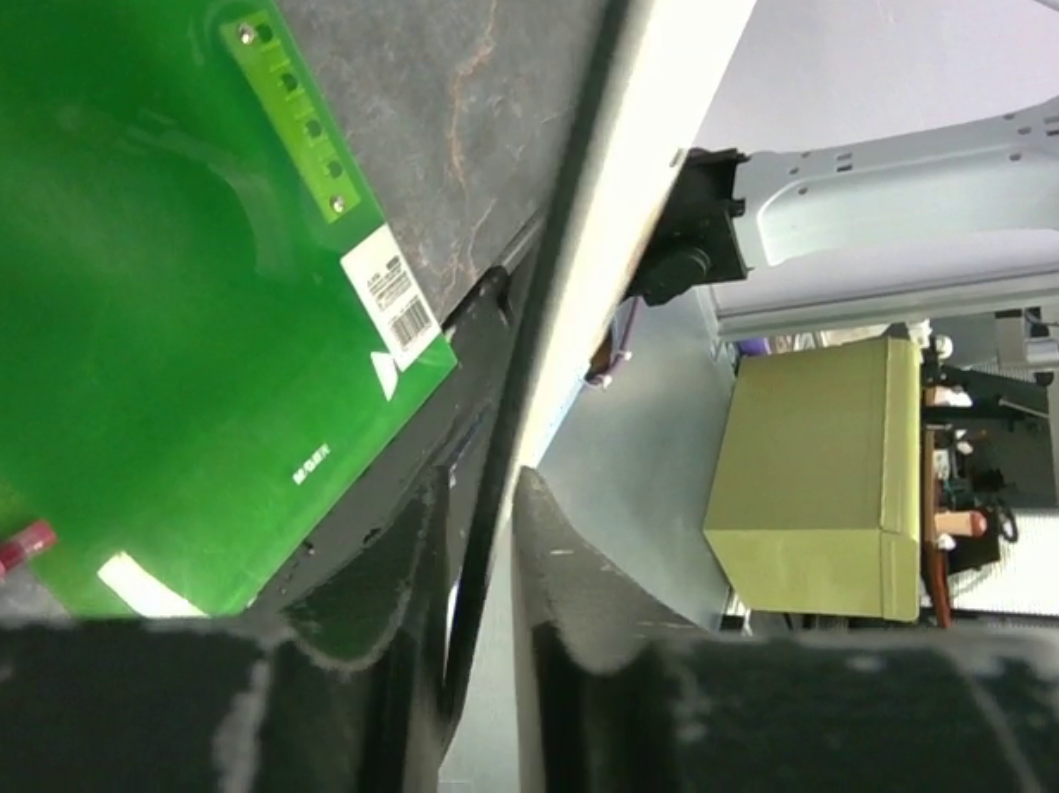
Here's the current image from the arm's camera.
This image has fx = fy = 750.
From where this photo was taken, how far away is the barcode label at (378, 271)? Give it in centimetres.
Its depth is about 40.2 centimetres.

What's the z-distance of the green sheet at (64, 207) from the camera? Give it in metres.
Roughly 0.277 metres.

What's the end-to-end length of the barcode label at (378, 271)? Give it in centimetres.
It's 7.0 centimetres long.

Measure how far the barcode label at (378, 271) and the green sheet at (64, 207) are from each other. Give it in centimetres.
Looks like 16.0 centimetres.

